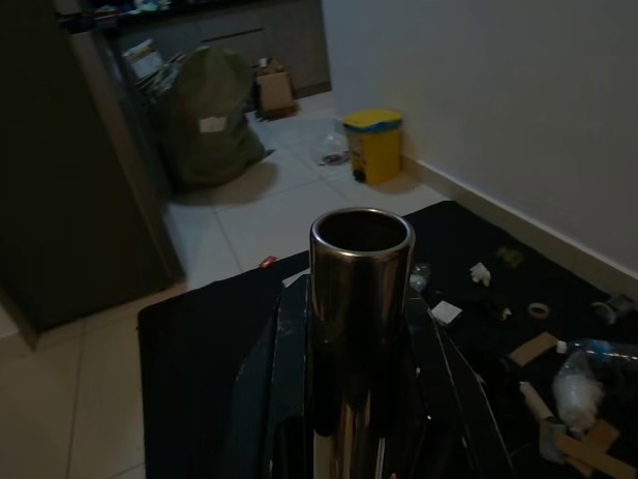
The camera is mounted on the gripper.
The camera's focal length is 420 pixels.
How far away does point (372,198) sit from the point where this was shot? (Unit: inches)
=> 60in
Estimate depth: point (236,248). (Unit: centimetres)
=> 135cm
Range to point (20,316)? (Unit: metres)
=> 1.09m
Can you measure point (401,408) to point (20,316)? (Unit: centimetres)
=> 130cm
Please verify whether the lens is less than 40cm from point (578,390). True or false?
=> false
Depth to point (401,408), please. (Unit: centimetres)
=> 7cm
